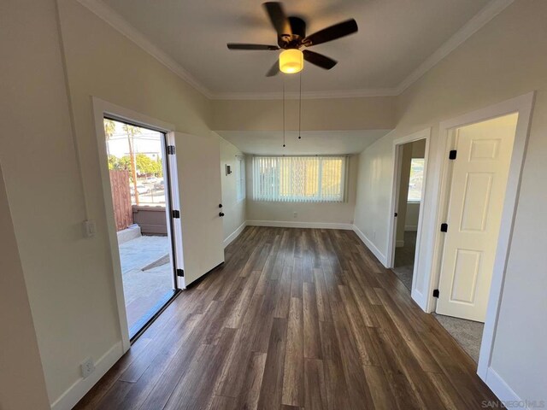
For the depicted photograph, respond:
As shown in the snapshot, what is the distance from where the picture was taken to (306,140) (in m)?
3.95

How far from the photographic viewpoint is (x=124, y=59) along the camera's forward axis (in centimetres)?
181

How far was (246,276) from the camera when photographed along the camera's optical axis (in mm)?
3250

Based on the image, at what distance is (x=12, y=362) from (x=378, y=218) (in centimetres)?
429

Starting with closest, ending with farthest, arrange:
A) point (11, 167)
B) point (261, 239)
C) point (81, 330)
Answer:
point (11, 167) → point (81, 330) → point (261, 239)

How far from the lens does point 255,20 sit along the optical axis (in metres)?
1.71

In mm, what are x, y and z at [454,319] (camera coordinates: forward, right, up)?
(2281, 1896, -1206)

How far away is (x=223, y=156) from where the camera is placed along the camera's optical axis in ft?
13.6

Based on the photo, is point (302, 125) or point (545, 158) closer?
point (545, 158)

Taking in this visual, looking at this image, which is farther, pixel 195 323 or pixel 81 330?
pixel 195 323

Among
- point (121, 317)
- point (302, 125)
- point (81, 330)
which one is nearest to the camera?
point (81, 330)

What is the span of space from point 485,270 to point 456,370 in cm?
101

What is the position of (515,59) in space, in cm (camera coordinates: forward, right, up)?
(141, 157, 94)

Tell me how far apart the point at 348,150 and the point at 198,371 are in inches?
195

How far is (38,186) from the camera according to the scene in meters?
1.22

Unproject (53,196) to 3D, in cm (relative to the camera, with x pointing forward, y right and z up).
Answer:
(130, -131, 5)

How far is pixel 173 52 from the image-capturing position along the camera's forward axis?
7.25 ft

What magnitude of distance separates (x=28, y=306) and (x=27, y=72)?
3.96ft

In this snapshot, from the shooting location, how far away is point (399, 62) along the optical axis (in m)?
2.37

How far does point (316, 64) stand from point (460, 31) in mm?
1189

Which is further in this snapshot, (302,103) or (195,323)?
(302,103)

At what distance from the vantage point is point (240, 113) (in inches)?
135

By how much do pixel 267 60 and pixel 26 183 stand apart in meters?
2.21
